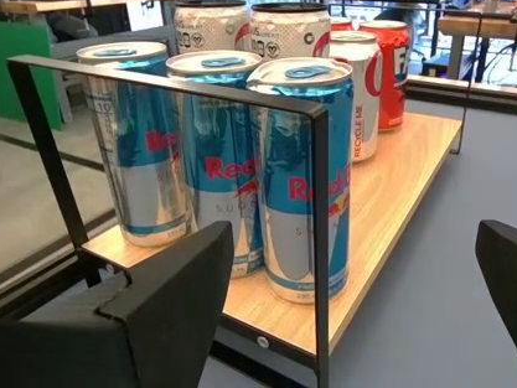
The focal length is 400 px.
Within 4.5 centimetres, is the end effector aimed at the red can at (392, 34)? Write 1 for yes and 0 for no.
0
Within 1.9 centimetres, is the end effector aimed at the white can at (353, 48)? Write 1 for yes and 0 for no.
0
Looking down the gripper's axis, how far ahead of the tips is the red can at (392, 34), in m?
0.355 metres
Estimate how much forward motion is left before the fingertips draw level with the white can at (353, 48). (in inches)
11.0 inches
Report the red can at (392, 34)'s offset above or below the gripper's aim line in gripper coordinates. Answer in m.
up by 0.046 metres
